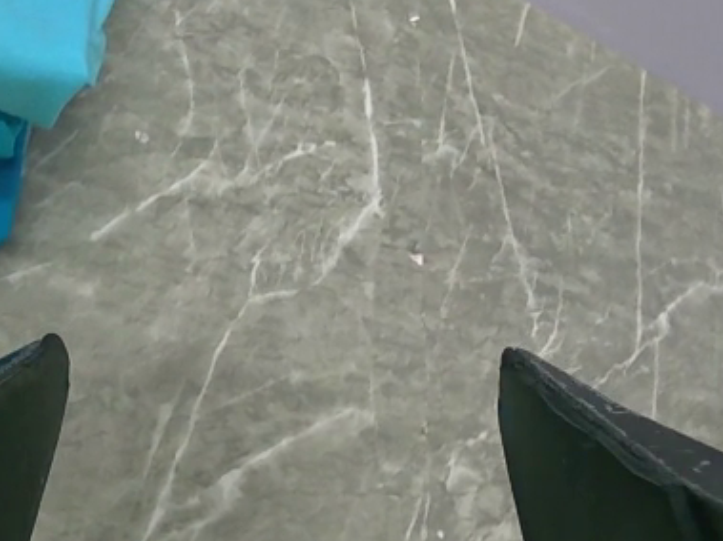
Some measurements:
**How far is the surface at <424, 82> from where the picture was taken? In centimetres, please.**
52.4 centimetres.

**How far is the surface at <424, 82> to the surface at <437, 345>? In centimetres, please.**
Roughly 19.5 centimetres in a straight line.

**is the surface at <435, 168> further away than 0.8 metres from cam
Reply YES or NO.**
NO.

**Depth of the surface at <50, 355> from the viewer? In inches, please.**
About 5.4 inches from the camera.

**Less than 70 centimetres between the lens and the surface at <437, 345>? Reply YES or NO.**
YES.

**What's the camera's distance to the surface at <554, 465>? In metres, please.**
About 0.117 metres from the camera.

